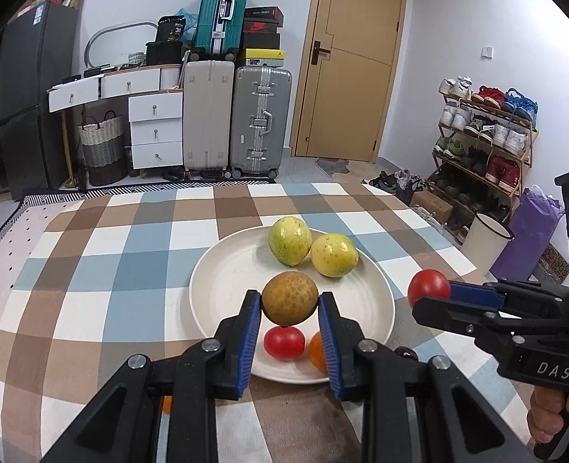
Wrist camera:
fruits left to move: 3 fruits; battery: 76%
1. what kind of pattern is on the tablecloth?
stripes in brown, blue and white
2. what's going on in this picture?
a black gripper holds a round brownish fruit over a white plate of fruit on a striped tablecloth, while another black gripper on the right holds something red, with suitcases, a door and a shoe rack in the background.
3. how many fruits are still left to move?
there are 3 fruits left to move.
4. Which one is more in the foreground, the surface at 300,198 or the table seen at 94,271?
The table seen at 94,271
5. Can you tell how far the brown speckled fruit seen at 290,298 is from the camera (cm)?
About 11.1 cm
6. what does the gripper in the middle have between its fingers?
a round brownish fruit
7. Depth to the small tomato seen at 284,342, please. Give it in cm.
About 21.0 cm
